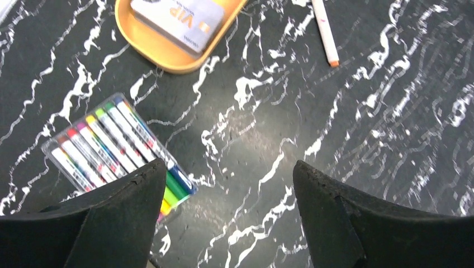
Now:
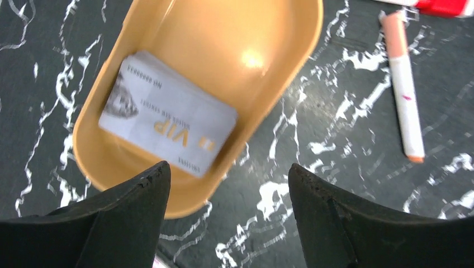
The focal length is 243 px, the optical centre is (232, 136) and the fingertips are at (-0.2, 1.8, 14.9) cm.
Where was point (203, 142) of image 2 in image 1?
[202, 25]
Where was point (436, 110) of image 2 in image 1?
[342, 36]
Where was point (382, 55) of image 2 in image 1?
out of view
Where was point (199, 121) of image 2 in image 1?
[200, 10]
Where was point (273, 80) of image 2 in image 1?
out of view
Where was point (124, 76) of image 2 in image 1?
out of view
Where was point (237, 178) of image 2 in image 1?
[220, 73]
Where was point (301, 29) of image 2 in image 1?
out of view
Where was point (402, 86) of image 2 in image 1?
[320, 14]
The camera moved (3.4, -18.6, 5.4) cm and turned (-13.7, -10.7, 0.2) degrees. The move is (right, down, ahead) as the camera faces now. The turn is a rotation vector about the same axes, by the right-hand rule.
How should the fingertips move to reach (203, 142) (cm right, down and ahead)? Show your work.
Match in image 1: (202, 25)
Lens distortion: small
Corrected for the turn = (202, 25) rotated by (13.7, 10.7, -0.2) degrees = (246, -55)
Disparity in y = -55 − 142 = -197 px
Pixels from centre = -55 − 136 = -191 px
Depth = (focal length × move down − pixels from centre × move ahead) / disparity = (243 × (-18.6) − (-191) × 5.4) / (-197) = (-4519.8 − (-1031.4)) / (-197) = -3488.4 / (-197) = 17.7 cm
Right of the camera = (x − centre x) × depth / focal length = (203 − 232) × 17.7 / 243 = -2.1 cm
Down from the camera = (y − centre y) × depth / focal length = (142 − 136) × 17.7 / 243 = 0.4 cm
From the fingertips = (right, down, depth) − fingertips = (-2.1, 0.4, 17.7) − (-0.2, 1.8, 14.9) = (-1.9, -1.4, 2.8) cm
Between the fingers? no
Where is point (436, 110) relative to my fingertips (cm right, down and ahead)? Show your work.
Match in image 1: (342, 36)
Lens distortion: small
Corrected for the turn = (342, 36) rotated by (13.7, 10.7, -0.2) degrees = (426, -61)
Disparity in y = -61 − 110 = -171 px
Pixels from centre = -61 − 136 = -197 px
Depth = (focal length × move down − pixels from centre × move ahead) / disparity = (243 × (-18.6) − (-197) × 5.4) / (-171) = (-4519.8 − (-1063.8)) / (-171) = -3456 / (-171) = 20.2 cm
Right of the camera ≈ 17.3 cm
Down from the camera ≈ -2.2 cm
From the fingertips = (right, down, depth) − fingertips = (17.3, -2.2, 20.2) − (-0.2, 1.8, 14.9) = (17.5, -4.0, 5.3) cm
Between the fingers? no
